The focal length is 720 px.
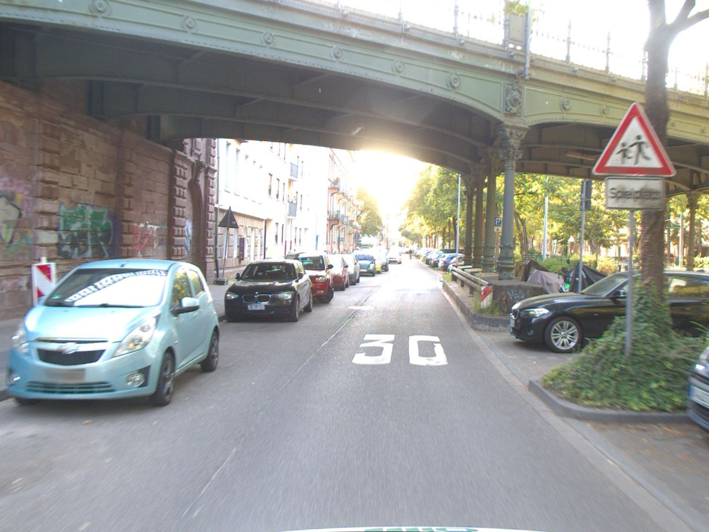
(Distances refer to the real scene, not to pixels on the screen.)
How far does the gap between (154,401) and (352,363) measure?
3.93 m

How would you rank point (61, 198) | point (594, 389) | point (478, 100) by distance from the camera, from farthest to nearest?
1. point (478, 100)
2. point (61, 198)
3. point (594, 389)

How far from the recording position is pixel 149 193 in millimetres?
21498

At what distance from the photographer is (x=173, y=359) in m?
7.95

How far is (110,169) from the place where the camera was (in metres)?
18.8

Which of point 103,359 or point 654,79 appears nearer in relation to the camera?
point 103,359

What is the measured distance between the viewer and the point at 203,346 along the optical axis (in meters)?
9.49

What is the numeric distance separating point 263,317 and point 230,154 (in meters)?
16.4

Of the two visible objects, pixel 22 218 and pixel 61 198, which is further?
pixel 61 198

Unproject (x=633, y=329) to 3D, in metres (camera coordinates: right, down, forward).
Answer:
(3.10, 0.67, 7.84)

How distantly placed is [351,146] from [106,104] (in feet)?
33.8

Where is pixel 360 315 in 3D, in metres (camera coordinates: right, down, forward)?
(0.17, 1.28, 19.16)

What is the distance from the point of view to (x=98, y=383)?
715 cm

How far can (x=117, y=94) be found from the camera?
63.8 feet

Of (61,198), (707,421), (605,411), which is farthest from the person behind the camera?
(61,198)

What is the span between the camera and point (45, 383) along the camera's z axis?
7.05 meters

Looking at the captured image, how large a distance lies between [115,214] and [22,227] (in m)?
4.52

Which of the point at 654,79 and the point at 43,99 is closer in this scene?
the point at 654,79

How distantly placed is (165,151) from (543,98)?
11521 mm

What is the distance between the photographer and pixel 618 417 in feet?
22.3

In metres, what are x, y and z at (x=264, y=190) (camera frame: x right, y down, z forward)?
(-5.17, -4.13, 41.46)

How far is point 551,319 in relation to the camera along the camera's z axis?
12304mm

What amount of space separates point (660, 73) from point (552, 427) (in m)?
3.91
